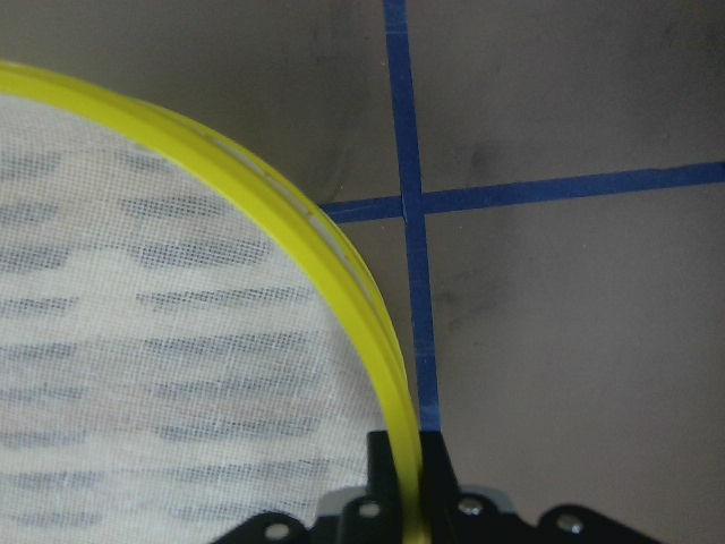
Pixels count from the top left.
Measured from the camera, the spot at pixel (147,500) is 161 millimetres away.
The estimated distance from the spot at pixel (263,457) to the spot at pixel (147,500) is 39 millimetres.
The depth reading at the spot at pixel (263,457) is 158 millimetres.
